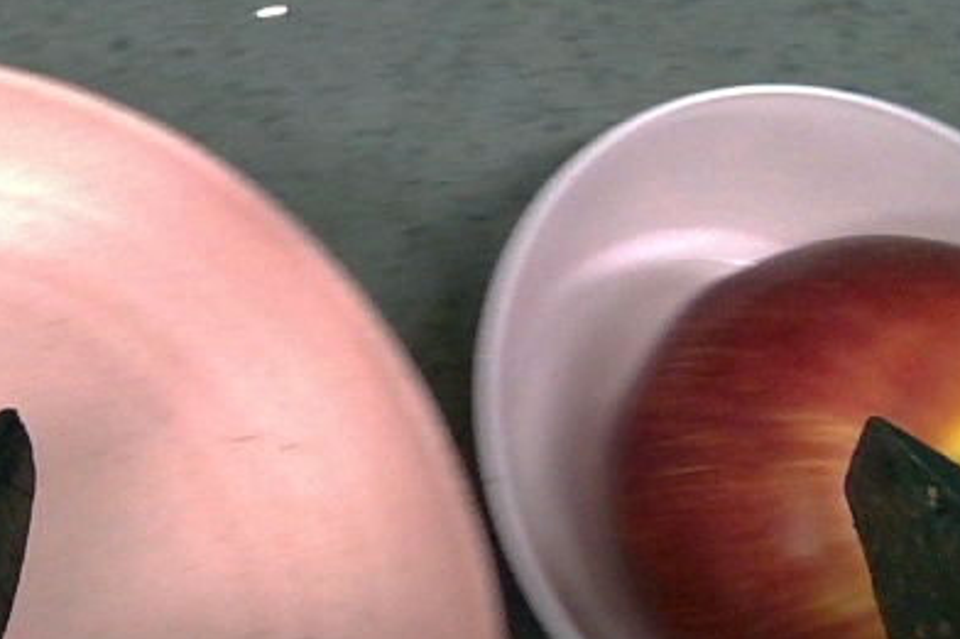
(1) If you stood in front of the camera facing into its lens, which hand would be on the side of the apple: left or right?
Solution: left
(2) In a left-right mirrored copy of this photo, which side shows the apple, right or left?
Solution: left
